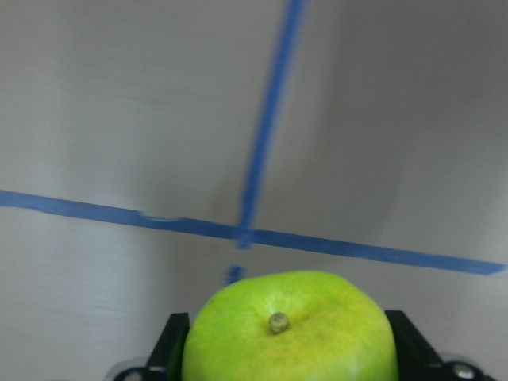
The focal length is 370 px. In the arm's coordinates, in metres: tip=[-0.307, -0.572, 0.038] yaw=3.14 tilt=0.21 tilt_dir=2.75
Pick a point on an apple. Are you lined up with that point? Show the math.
Apple: at (290, 336)
Where the gripper would land: (260, 275)
Offset right in the image ≈ -0.007 m, after correcting for the viewing angle (in raw pixels, the point is right of the landing spot)
Offset up in the image ≈ 0.015 m, after correcting for the viewing angle (in raw pixels, the point is below the landing spot)
Image right, in the arm's axes = (cos(yaw), sin(yaw)) = (cos(3.14), sin(3.14)) = (-1.000, 0.002)
Image up, in the arm's axes = (-sin(yaw), cos(yaw)) = (-0.002, -1.000)
Move = offset right × image right + offset up × image up = -0.007 × (-1.000, 0.002) + 0.015 × (-0.002, -1.000) = (0.007, -0.015) m
New position = tip + move = (-0.307, -0.572) + (0.007, -0.015) = (-0.300, -0.587) m
Length of the move = √(0.007² + (-0.015)²) = 0.017 m
Lined up (within 0.02 m)? 0.017 < 0.02, so yes
